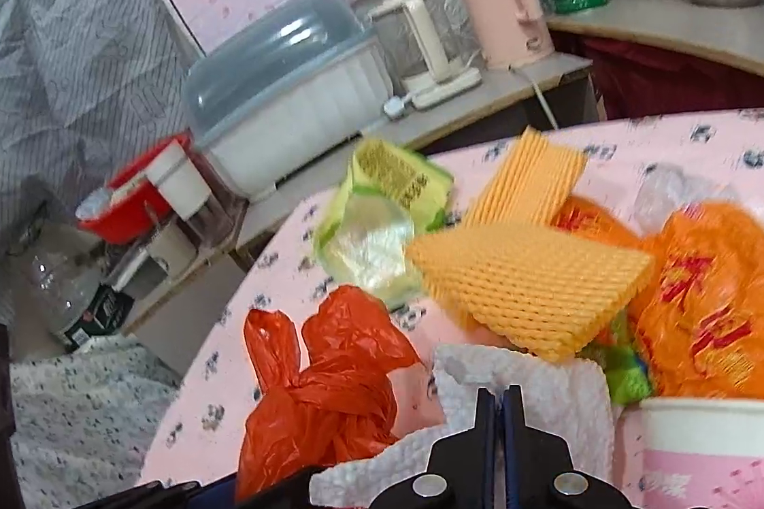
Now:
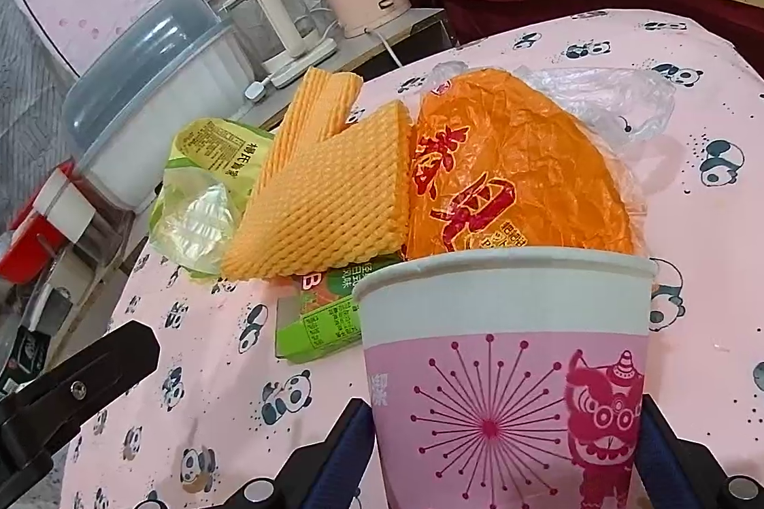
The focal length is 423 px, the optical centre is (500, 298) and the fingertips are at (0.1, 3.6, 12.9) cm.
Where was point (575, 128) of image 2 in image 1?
out of view
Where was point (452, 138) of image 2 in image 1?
[700, 264]
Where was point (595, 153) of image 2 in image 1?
out of view
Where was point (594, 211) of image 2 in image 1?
out of view
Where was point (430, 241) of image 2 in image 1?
[678, 352]
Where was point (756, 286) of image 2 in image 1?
out of view
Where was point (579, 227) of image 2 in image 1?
out of view
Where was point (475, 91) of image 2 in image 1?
[726, 227]
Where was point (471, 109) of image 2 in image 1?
[721, 242]
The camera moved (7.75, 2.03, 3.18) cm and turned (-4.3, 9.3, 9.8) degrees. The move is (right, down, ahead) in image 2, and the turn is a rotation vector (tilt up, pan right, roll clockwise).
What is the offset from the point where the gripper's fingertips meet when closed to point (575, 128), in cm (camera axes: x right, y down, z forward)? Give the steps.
Match in image 1: out of view, so can't triangulate
Estimated depth ~ 13.4 cm
Right of the camera ~ 2.6 cm
Down from the camera ~ -5.8 cm
Offset = (right, down, depth) - fingertips = (2.6, -5.8, 13.4) - (0.1, 3.6, 12.9) = (2.5, -9.4, 0.5) cm
Between the fingers? no
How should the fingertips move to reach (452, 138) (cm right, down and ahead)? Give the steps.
Match in image 1: (700, 264)
Lens distortion: too large to triangulate
Estimated depth ~ 16.0 cm
Right of the camera ~ -1.9 cm
Down from the camera ~ -6.4 cm
Offset = (right, down, depth) - fingertips = (-1.9, -6.4, 16.0) - (0.1, 3.6, 12.9) = (-2.0, -10.0, 3.1) cm
Between the fingers? no
